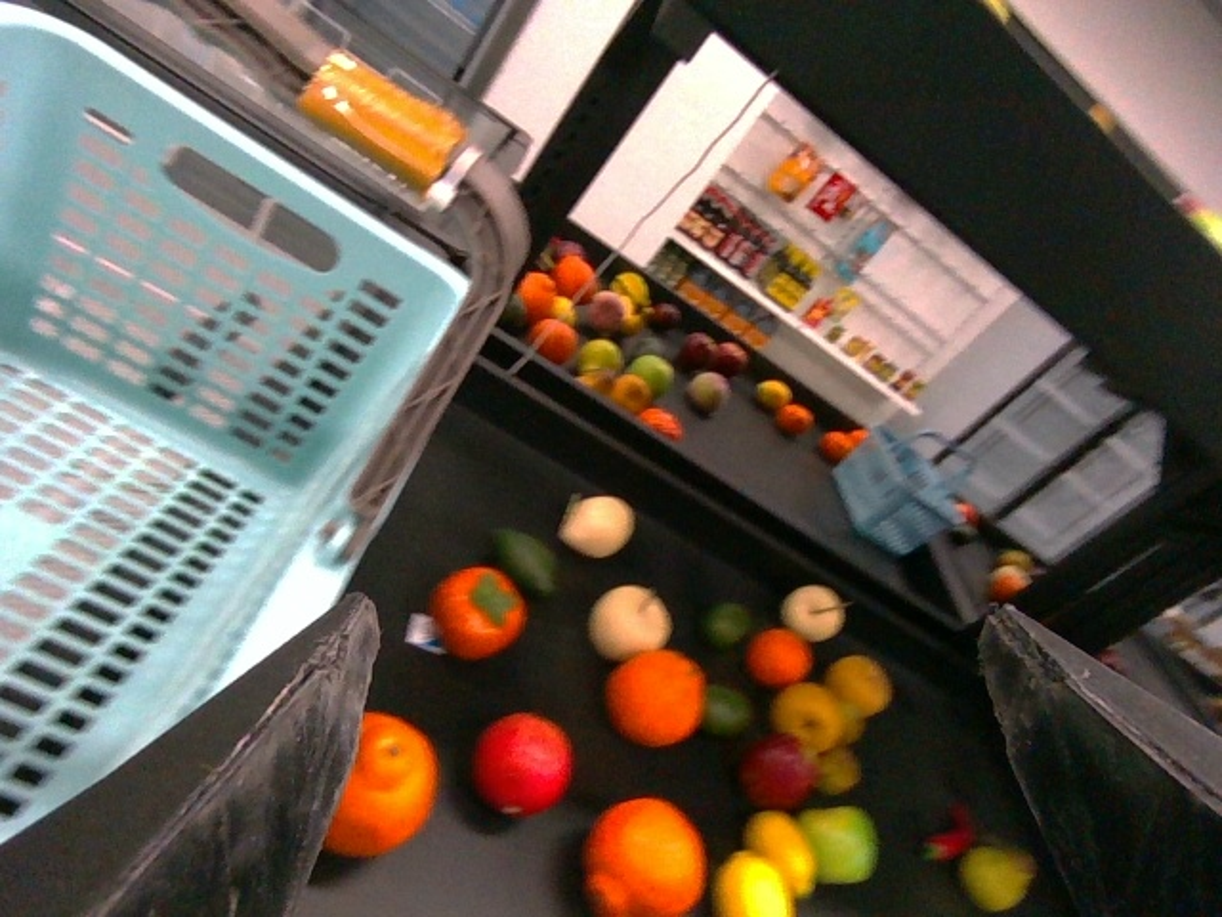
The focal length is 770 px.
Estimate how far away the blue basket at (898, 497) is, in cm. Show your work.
Actual size: about 27.1 cm
Opposite edges: (861, 446), (950, 527)
Apparent size = sqrt((950 - 861)^2 + (527 - 446)^2) = 120 px
Distance = focal length * actual size / apparent size = 770 * 27.1 / 120 = 173.9 cm
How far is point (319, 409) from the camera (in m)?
0.51
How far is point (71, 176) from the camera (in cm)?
43.6
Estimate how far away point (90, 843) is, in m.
0.06
